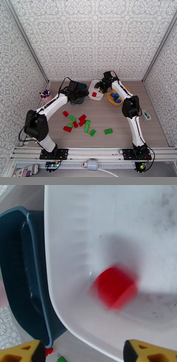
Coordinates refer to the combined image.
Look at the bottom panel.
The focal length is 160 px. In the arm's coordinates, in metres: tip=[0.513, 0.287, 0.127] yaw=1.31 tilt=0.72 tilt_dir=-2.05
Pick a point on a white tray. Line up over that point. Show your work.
White tray: pixel (169, 212)
Spot straight below the gripper: (150, 290)
Offset right in the picture ≈ 0.013 m
Offset up in the picture ≈ 0.086 m
Picture right, in the arm's axes = (cos(yaw), sin(yaw)) = (cos(1.31), sin(1.31)) = (0.258, 0.966)
Picture up, in the arm's axes = (-sin(yaw), cos(yaw)) = (-0.966, 0.258)
Move = offset right × picture right + offset up × picture up = 0.013 × (0.258, 0.966) + 0.086 × (-0.966, 0.258) = (-0.080, 0.035) m
Goal = tip + move = (0.513, 0.287) + (-0.080, 0.035) = (0.433, 0.322) m
Distance to move = √((-0.080)² + 0.035²) = 0.087 m
Already lined up (within 0.02 m)? 0.087 ≥ 0.02, so no
